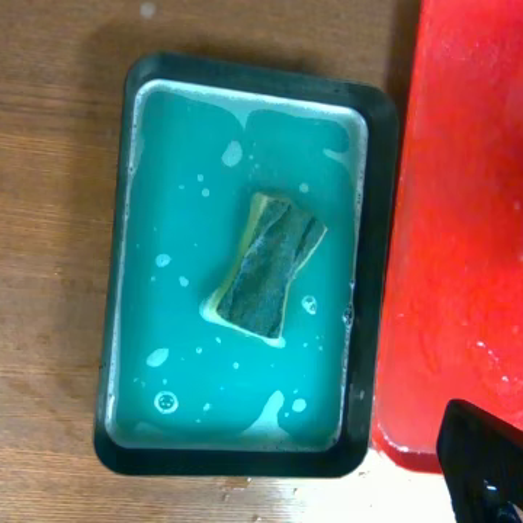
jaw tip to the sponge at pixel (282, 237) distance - 249 millimetres
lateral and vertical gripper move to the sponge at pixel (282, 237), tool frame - 50 millimetres to the right, 58 millimetres down
